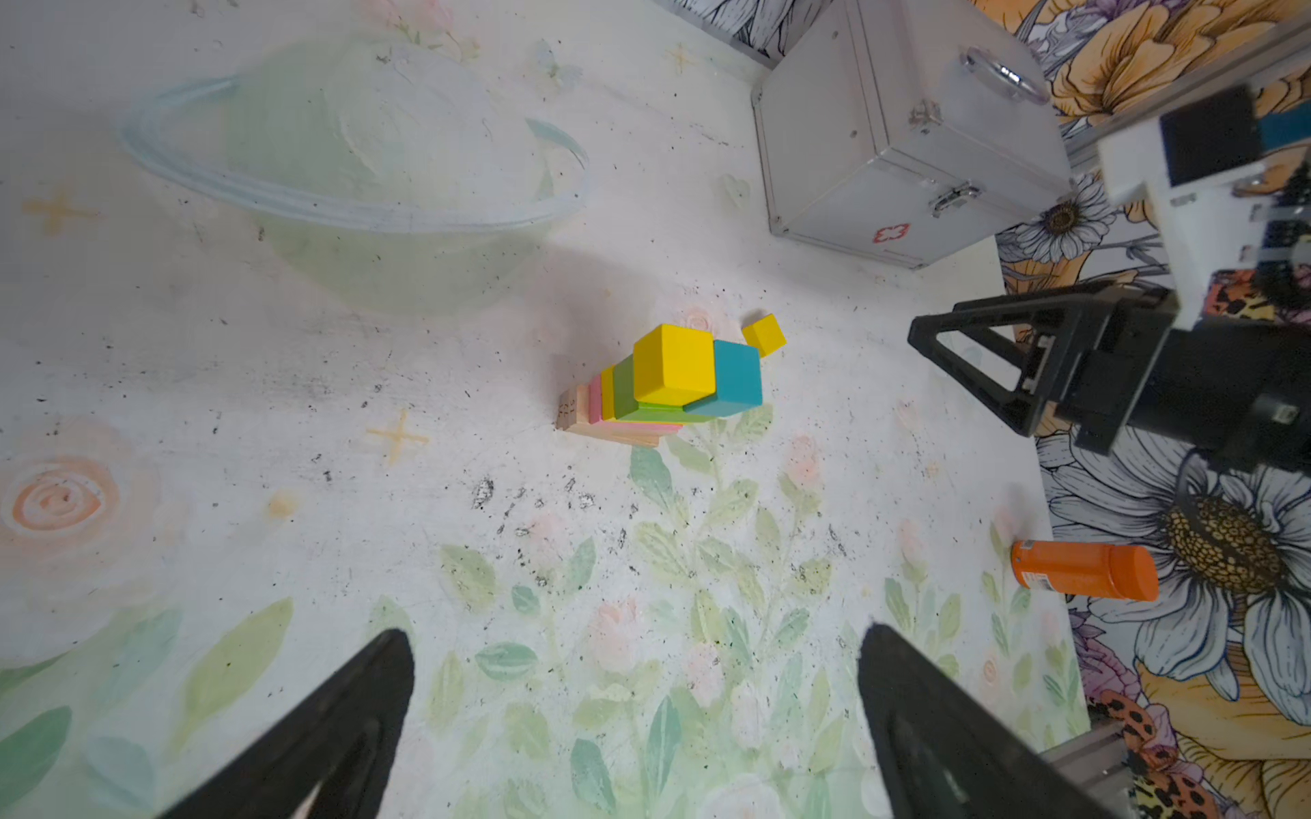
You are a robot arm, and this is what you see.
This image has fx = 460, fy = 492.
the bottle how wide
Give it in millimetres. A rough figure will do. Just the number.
53

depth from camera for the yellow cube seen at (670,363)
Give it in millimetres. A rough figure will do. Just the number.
217

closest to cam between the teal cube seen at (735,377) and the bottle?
teal cube

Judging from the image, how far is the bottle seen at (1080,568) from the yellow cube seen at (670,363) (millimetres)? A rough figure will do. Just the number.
568

